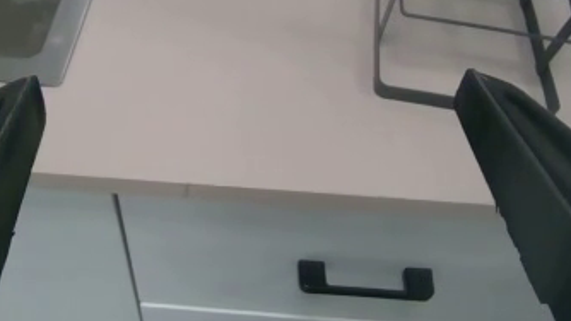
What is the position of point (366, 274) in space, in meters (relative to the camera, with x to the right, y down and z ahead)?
(0.059, 0.085, 0.438)

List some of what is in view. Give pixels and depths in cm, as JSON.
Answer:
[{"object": "drawers", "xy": [349, 315], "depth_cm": 51.6}]

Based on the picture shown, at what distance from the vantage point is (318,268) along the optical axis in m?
0.429

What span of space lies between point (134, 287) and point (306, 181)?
0.216 meters

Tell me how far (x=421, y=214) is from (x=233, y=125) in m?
0.126

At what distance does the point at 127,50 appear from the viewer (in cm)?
36.6

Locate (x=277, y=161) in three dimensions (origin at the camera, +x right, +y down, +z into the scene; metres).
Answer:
(-0.006, 0.000, 0.338)

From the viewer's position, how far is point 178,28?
1.253 feet

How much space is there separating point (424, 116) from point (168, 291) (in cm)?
25.5

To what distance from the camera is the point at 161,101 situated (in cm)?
34.9

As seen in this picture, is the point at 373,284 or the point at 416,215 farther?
the point at 373,284

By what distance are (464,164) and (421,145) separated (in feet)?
0.089

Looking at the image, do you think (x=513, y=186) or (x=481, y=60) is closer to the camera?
(x=513, y=186)

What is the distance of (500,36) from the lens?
16.41 inches

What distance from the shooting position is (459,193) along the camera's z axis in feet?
1.131

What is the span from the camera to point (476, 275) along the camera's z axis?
44.1 cm

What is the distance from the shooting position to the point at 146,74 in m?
0.358

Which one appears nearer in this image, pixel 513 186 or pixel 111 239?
pixel 513 186
